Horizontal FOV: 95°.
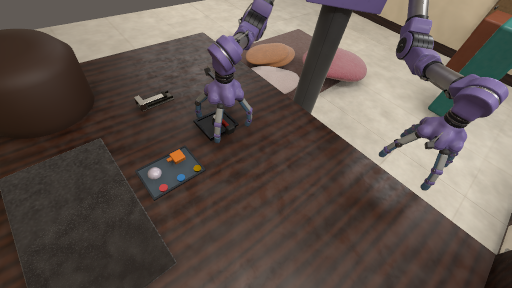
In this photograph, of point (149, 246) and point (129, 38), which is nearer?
point (149, 246)

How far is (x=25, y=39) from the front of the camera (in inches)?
28.85

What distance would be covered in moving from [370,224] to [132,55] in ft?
4.033

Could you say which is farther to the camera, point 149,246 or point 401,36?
point 401,36

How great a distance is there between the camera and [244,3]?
3836 millimetres

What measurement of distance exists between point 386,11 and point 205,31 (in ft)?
9.669

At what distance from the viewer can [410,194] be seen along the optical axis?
0.801 meters

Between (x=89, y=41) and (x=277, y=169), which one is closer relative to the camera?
(x=277, y=169)

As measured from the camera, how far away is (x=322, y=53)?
1247 mm

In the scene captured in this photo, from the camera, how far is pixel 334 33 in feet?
3.815

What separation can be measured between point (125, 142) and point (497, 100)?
1.060m

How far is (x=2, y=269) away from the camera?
533mm

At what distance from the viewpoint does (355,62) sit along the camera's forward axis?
269.8cm

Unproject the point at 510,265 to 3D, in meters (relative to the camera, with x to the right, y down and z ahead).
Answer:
(0.674, 0.322, 0.619)

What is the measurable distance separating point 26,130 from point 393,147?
1176 millimetres

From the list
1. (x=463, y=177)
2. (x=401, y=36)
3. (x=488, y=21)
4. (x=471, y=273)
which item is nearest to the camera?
(x=471, y=273)

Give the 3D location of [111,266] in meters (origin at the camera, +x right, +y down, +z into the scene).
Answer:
(-0.342, 0.290, 0.553)

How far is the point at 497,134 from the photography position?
2.412 meters

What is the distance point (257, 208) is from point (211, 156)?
240mm

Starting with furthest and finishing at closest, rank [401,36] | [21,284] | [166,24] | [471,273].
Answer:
[166,24] > [401,36] > [471,273] > [21,284]

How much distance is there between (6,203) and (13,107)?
0.269m

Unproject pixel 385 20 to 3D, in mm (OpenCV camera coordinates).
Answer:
(2132, -2033, 3848)

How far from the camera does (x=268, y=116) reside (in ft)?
3.168
